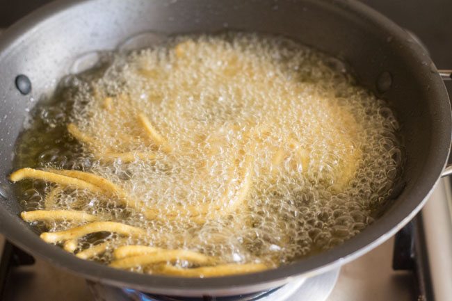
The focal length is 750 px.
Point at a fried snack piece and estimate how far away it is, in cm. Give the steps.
Location: (211, 270)
Endpoints: (153, 272), (267, 267)
Apparent size = √((267 - 153)² + (272 - 267)²) = 114 px
Actual size ≈ 7.5 cm
Distance = focal length · actual size / apparent size = 750 · 7.5 / 114 = 49.3 cm
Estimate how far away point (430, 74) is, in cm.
56.1
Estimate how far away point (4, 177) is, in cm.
58.6
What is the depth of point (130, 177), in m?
0.584
